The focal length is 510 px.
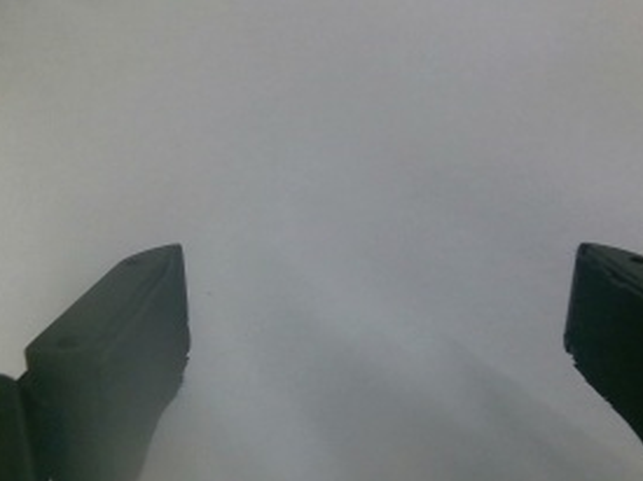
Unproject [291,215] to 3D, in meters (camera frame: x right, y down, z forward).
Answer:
(-0.009, -0.008, 0.160)

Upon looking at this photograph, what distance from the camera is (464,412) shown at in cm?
12.4

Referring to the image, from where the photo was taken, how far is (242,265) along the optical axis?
15.1 cm

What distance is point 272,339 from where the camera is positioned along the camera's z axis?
0.14 metres

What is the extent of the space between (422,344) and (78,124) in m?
0.15

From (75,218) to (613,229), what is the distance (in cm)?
16.8

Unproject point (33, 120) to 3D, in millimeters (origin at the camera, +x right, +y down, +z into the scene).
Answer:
(-109, -46, 194)

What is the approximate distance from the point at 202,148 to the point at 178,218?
0.101ft

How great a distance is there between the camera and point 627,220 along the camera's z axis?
15.2 cm

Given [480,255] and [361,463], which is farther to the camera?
[480,255]

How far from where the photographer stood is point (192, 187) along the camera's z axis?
0.557 feet

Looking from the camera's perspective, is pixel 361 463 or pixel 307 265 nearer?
pixel 361 463

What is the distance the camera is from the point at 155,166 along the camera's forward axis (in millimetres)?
176

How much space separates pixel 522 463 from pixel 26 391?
0.342 ft

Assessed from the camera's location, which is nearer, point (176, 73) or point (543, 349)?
point (543, 349)

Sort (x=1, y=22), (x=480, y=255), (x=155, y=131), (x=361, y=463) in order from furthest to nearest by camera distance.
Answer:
1. (x=1, y=22)
2. (x=155, y=131)
3. (x=480, y=255)
4. (x=361, y=463)

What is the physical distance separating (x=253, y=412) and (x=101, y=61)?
163mm

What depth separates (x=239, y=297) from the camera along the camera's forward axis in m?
0.14

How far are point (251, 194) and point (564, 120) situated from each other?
0.368 feet

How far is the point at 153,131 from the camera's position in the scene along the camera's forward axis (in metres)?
0.19

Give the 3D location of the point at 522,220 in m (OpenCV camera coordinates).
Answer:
(0.061, -0.006, 0.154)

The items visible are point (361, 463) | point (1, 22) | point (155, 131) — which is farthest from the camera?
point (1, 22)

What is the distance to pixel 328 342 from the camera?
13.6 centimetres
